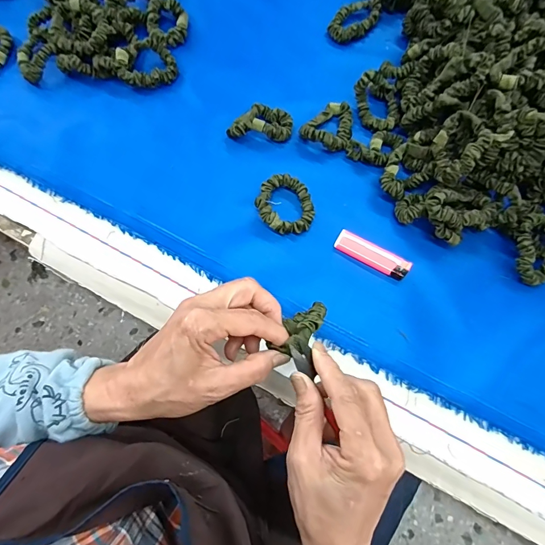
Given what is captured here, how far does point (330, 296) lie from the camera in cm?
38.7

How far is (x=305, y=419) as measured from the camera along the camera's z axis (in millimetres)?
252

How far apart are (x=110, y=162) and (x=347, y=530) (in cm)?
42.9

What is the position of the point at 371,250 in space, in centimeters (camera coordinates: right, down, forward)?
(10.4, -2.4, 39.2)

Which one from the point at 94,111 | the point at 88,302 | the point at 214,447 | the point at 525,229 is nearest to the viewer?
the point at 525,229

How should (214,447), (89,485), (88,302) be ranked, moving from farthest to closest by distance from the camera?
(88,302) → (214,447) → (89,485)

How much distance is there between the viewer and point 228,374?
25.8 cm

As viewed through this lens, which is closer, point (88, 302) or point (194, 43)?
point (194, 43)

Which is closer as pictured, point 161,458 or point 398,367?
point 161,458

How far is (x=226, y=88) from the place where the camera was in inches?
19.14

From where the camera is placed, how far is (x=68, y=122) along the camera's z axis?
46.2cm

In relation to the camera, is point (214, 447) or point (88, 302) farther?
point (88, 302)

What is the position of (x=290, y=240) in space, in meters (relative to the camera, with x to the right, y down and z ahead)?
(0.020, -0.034, 0.406)

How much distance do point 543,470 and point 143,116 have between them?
0.570 metres

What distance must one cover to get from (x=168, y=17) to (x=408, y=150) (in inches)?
14.34

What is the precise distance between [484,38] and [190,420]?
585 mm

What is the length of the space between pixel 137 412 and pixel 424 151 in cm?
38.2

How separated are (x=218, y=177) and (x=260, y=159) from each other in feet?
0.179

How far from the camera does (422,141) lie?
1.376ft

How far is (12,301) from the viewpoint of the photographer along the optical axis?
1167 mm

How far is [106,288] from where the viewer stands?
380 mm

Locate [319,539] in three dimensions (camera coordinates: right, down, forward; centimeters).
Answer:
(3.0, 17.0, 23.4)

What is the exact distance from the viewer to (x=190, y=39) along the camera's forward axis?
19.73 inches
